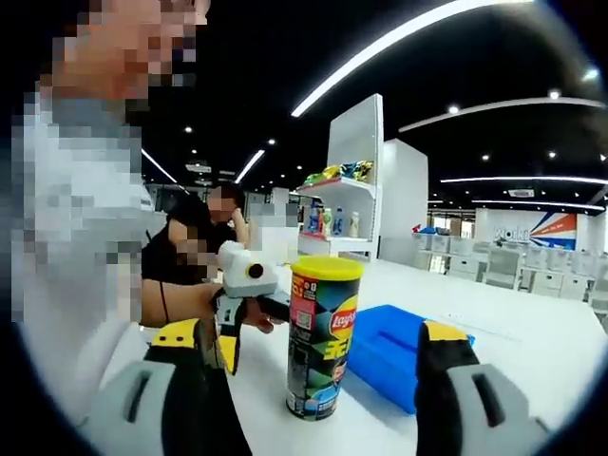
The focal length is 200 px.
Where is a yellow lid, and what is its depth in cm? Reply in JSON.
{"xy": [321, 268], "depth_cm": 16.6}
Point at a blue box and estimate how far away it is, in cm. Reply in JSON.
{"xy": [383, 353], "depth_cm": 22.5}
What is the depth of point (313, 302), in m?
0.16
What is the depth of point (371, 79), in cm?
192.7
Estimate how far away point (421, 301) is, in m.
0.61
